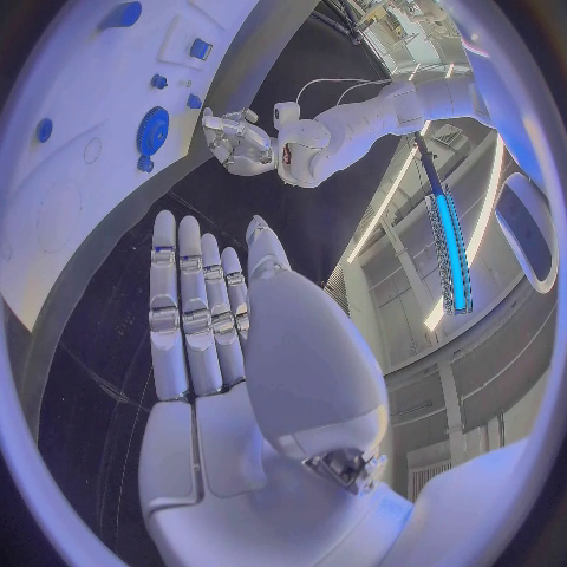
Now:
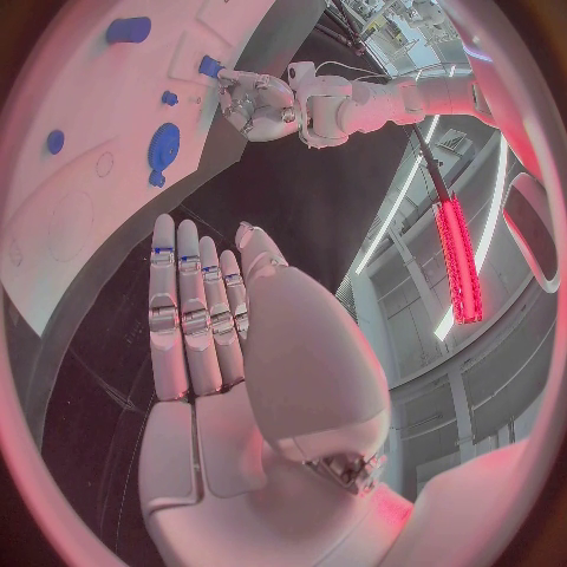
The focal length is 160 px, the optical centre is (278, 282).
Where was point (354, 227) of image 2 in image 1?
[347, 216]
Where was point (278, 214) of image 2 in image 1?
[269, 201]
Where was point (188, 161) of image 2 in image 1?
[177, 146]
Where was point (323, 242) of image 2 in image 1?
[314, 230]
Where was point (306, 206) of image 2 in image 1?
[298, 193]
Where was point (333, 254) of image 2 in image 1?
[325, 242]
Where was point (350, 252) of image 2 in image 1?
[342, 240]
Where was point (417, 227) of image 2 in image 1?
[409, 218]
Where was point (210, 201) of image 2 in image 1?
[201, 188]
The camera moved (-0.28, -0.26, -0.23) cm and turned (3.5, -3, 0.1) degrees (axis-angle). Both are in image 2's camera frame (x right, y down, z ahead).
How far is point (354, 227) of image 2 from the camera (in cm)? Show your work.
In image 1: (347, 216)
Lens distortion: too large to triangulate
Estimated depth ≈ 122.4 cm
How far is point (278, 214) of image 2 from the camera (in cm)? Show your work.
In image 1: (269, 201)
Lens distortion: too large to triangulate
Estimated depth ≈ 112.1 cm
